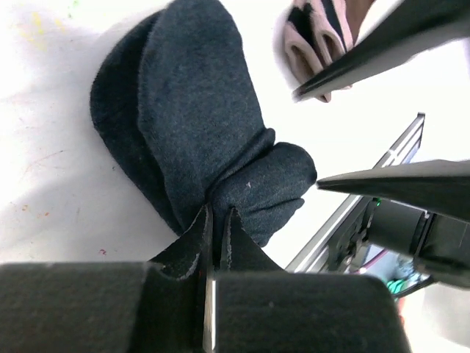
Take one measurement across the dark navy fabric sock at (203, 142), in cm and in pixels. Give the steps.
Actual size ≈ 12.2 cm
Opposite edges: (137, 25), (261, 245)
Size in pixels = sqrt((261 - 137)^2 + (245 - 25)^2) = 253 px
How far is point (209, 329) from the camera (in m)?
0.069
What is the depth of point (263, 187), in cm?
14.9
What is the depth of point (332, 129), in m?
0.259
